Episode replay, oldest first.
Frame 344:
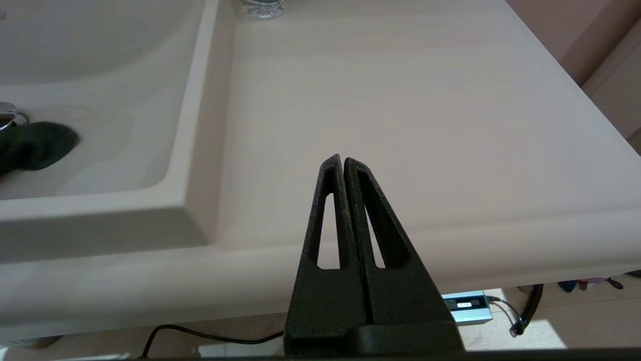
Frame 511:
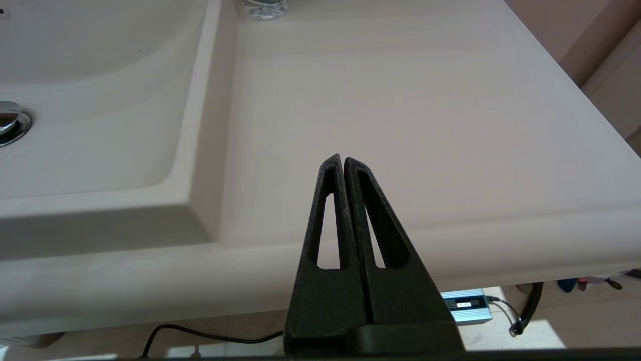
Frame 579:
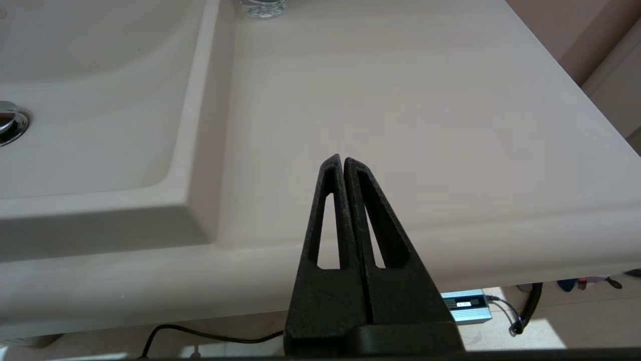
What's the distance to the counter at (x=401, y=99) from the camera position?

Around 35.0cm

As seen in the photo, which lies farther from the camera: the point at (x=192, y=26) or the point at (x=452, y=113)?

The point at (x=192, y=26)

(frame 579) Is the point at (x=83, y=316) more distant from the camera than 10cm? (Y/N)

Y

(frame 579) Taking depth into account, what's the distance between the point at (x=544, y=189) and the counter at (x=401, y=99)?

Around 16.0cm

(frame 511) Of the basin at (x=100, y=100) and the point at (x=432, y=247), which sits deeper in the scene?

The basin at (x=100, y=100)

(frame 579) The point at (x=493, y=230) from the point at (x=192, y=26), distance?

Around 42.7cm

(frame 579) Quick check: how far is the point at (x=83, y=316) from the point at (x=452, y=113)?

Around 35.8cm

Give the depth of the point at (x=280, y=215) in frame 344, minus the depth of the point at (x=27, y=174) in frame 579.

-6.6cm

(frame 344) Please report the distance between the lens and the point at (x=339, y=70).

Around 38.4cm

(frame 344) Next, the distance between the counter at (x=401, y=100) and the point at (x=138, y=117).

Around 30.0cm

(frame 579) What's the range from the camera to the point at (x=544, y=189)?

Around 27.4cm

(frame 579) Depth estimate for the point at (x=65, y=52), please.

Around 43.3cm

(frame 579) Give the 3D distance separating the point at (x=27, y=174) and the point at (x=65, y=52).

Around 20.5cm

